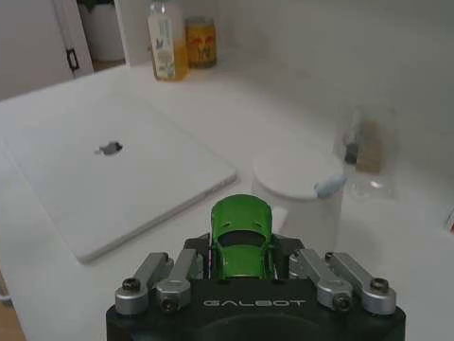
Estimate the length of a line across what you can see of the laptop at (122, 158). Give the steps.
True span ≈ 21.4 cm
Opposite edges: (40, 203), (179, 128)
Apparent span = sqrt((179 - 40)^2 + (203 - 128)^2) = 158 px
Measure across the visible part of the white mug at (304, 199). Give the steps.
True span ≈ 8.0 cm
Opposite edges: (253, 192), (340, 204)
Apparent span = sqrt((340 - 253)^2 + (204 - 192)^2) = 88 px
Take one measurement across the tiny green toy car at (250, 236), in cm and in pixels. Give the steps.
True span ≈ 3.1 cm
Opposite edges: (212, 237), (272, 236)
Apparent span = sqrt((272 - 212)^2 + (237 - 236)^2) = 60 px
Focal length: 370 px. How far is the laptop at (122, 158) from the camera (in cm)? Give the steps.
Distance = focal length * true span / apparent span = 370 * 21.4 / 158 = 50.1 cm
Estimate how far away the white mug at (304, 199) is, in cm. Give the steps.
Distance = focal length * true span / apparent span = 370 * 8.0 / 88 = 33.6 cm
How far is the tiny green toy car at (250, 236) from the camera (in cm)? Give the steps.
Distance = focal length * true span / apparent span = 370 * 3.1 / 60 = 19.1 cm
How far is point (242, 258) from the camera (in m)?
0.179
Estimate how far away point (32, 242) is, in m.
0.401
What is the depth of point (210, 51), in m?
0.736
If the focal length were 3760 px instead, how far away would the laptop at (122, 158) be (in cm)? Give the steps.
Distance = focal length * true span / apparent span = 3760 * 21.4 / 158 = 509.3 cm
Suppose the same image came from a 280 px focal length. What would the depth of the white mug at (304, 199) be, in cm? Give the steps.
Distance = focal length * true span / apparent span = 280 * 8.0 / 88 = 25.5 cm
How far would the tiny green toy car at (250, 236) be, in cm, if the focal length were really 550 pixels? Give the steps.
Distance = focal length * true span / apparent span = 550 * 3.1 / 60 = 28.4 cm
